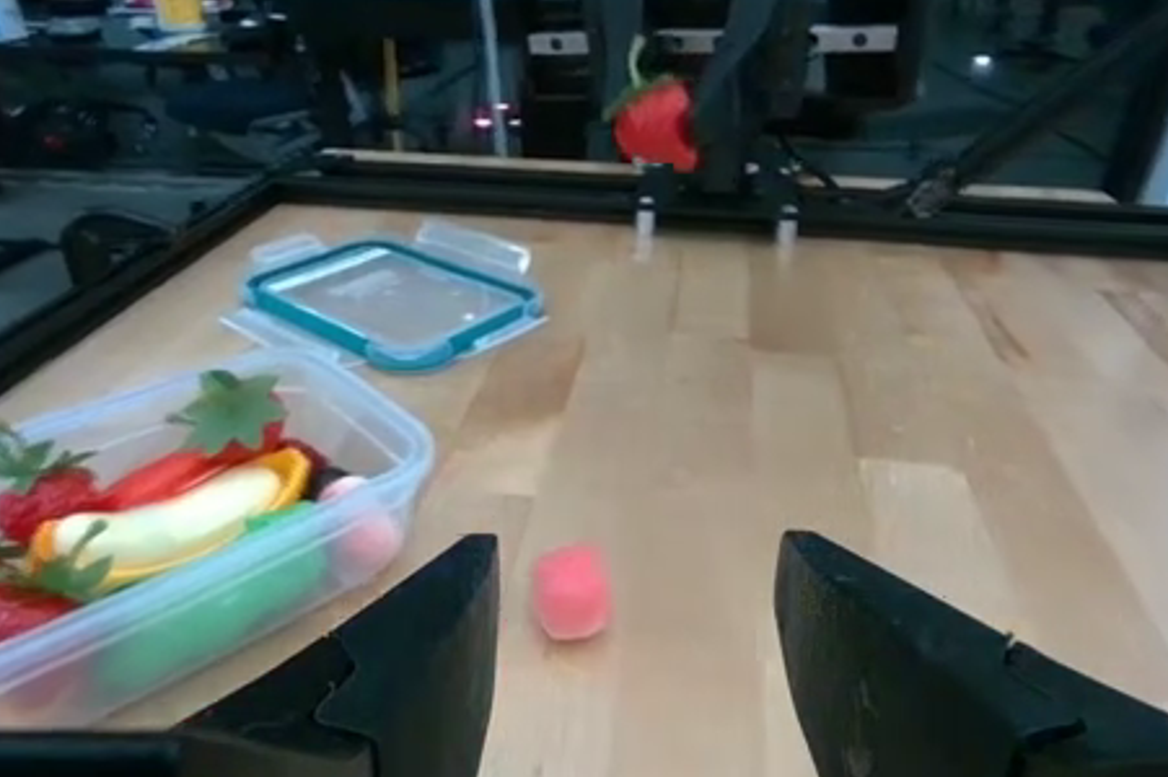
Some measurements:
<question>Is the tupperware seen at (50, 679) neither right of the centre nor in the exact middle of the photo?</question>
<answer>yes</answer>
<question>Hit the tupperware from its right side, as seen in the image: would it move toward the picture's middle?</question>
<answer>no</answer>
<question>If the strawberry seen at (50, 490) were knocked straight sideways toward the farther of the photo's left and right edges, which edge would it head for, left or right?</question>
<answer>right</answer>
<question>To stop the pink ball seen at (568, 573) from being pushed sideways into the strawberry seen at (50, 490), which side of the pink ball should a stopper go on, left or right, as the camera sees it?</question>
<answer>left</answer>
